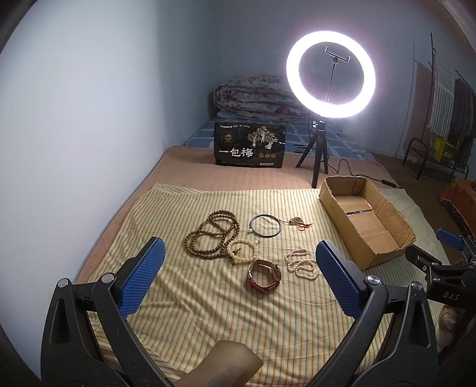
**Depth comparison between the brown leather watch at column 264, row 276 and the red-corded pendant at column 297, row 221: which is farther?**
red-corded pendant

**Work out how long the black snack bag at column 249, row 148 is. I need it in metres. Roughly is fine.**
0.23

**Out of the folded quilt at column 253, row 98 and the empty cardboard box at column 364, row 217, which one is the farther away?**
folded quilt

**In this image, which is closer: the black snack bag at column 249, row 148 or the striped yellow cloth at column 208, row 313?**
striped yellow cloth

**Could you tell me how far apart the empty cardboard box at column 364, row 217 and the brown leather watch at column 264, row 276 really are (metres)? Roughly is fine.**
0.31

